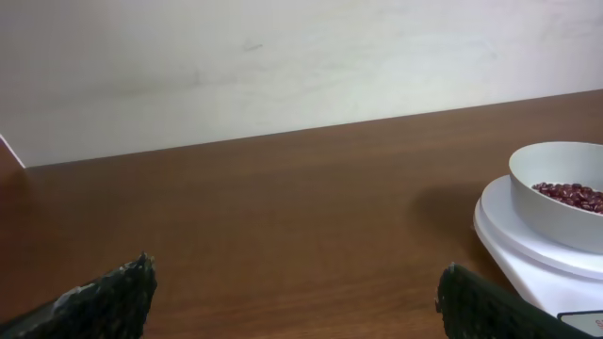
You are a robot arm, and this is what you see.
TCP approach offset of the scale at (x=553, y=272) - 12cm.
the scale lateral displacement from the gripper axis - Right by 21cm.
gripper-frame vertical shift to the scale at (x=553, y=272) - Down by 11cm.
